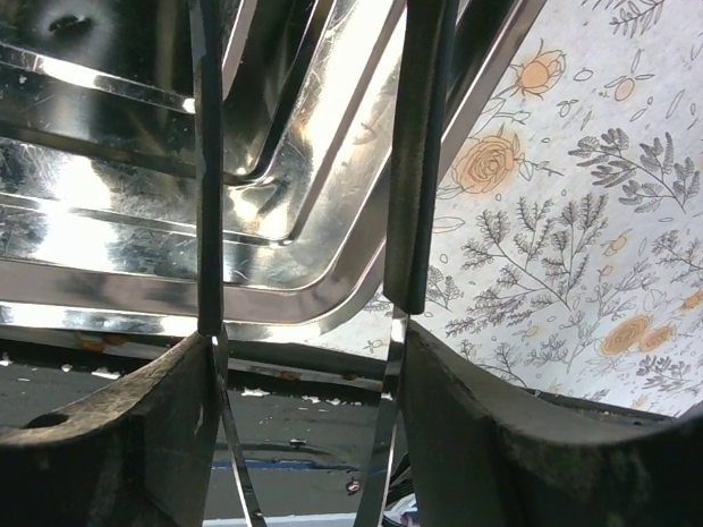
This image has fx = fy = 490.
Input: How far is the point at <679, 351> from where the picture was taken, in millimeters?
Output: I'd estimate 411 millimeters.
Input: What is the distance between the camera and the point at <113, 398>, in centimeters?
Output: Looks like 8.4 centimeters.
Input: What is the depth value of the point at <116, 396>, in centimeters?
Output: The point at <116, 396> sits about 8.6 centimeters away.
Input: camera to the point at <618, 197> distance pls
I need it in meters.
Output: It's roughly 0.256 meters from the lens.
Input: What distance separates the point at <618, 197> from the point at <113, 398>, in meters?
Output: Around 0.252 meters, point to point.
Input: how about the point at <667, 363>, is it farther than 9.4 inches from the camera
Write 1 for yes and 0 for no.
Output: 1
